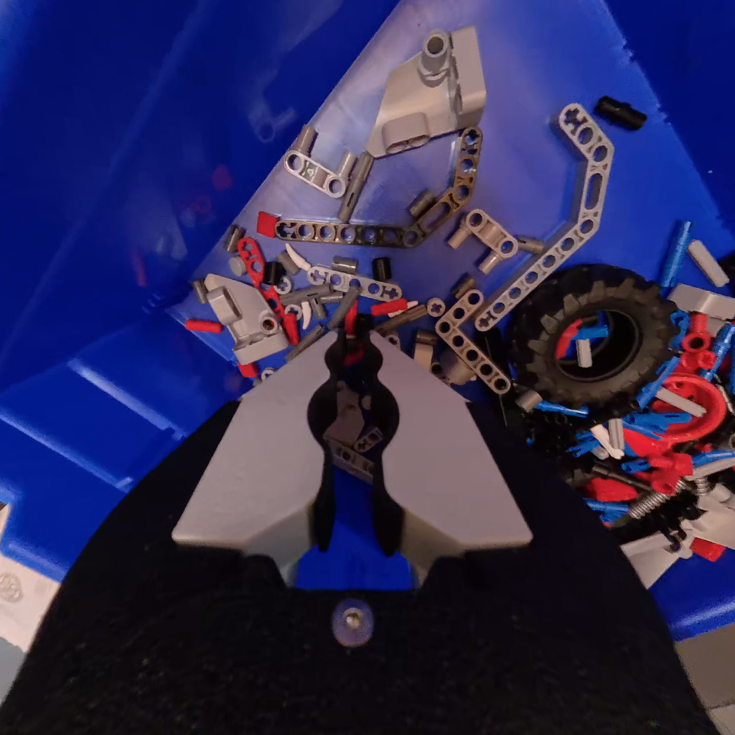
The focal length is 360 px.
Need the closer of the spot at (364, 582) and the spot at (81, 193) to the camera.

The spot at (81, 193)

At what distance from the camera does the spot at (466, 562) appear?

0.062 m

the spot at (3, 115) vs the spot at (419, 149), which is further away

The spot at (419, 149)

